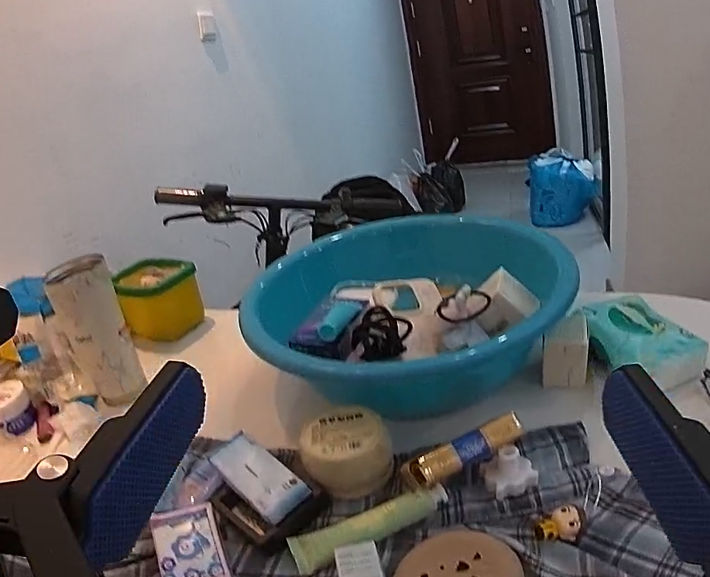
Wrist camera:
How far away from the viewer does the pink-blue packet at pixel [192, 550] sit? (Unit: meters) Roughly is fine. 0.29 m
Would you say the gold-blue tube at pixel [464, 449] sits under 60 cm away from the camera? Yes
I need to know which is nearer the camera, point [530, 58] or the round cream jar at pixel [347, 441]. The round cream jar at pixel [347, 441]
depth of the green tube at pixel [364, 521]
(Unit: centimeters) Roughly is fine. 31 cm
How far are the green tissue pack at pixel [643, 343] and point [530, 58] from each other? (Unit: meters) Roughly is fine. 3.89 m
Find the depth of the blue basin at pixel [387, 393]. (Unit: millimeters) 376 mm
